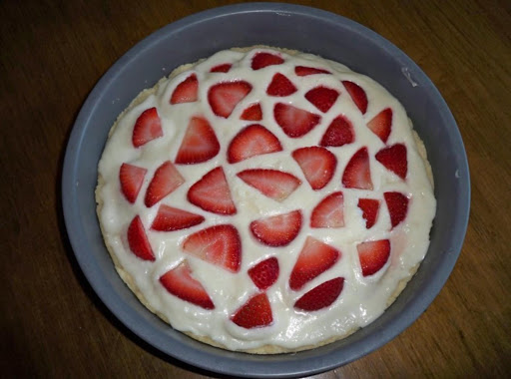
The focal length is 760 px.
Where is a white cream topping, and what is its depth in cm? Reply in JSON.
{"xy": [256, 206], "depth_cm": 46.7}
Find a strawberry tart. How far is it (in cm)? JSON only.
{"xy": [266, 198], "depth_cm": 46.9}
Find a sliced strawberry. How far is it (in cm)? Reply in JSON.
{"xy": [270, 182], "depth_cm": 47.3}
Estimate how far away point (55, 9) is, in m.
0.565
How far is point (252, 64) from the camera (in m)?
0.511
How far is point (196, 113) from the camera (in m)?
0.495
